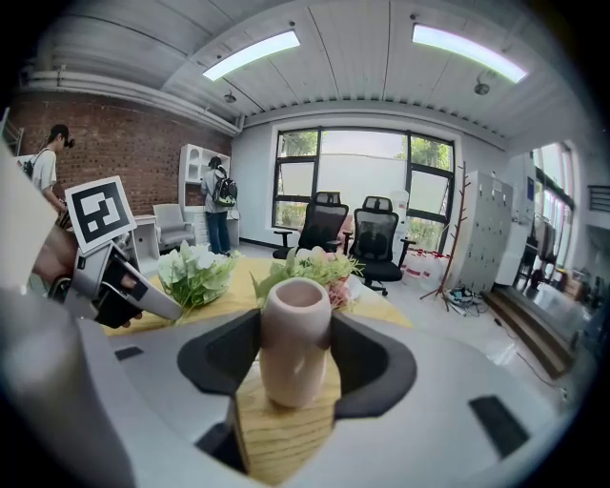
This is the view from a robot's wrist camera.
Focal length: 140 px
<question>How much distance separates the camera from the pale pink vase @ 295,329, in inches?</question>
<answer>2.9 in.</answer>
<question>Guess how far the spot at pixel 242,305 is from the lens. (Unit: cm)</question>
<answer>24.8 cm.</answer>
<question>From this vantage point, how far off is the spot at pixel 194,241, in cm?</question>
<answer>197.1 cm.</answer>
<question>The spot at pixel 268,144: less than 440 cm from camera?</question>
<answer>Yes.</answer>
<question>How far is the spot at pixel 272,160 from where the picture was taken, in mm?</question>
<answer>2691 mm.</answer>
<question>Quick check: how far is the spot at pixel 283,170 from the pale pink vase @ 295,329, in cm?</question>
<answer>319.5 cm.</answer>
